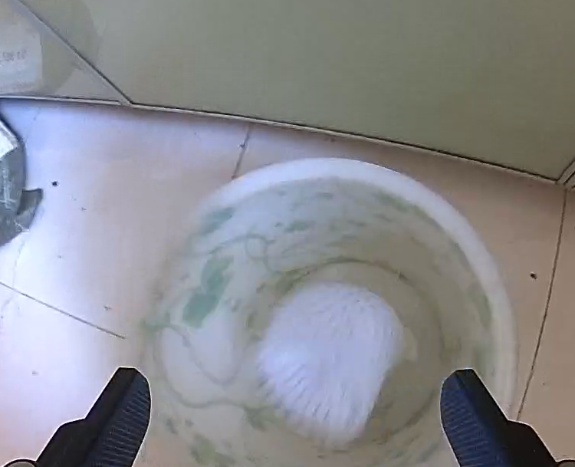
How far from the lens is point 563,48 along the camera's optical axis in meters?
0.14

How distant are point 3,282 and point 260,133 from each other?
305mm

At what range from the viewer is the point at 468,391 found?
9.7cm

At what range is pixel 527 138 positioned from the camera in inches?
8.57

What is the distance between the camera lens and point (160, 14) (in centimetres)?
20.3

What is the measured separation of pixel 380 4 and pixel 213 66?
11.6 cm

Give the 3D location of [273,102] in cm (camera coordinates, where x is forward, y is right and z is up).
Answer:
(27.6, -0.9, 7.9)

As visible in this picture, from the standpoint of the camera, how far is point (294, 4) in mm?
175

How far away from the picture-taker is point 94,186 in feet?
1.36

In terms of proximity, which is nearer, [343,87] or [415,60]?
[415,60]

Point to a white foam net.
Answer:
(332, 353)

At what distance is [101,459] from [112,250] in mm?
338

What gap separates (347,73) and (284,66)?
3.3cm

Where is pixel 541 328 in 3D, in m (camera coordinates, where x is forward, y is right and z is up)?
(0.283, 0.172, -0.063)

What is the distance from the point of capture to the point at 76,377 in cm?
37.7

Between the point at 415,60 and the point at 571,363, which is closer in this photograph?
the point at 415,60

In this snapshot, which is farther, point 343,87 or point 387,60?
point 343,87

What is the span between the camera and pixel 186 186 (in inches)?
15.18
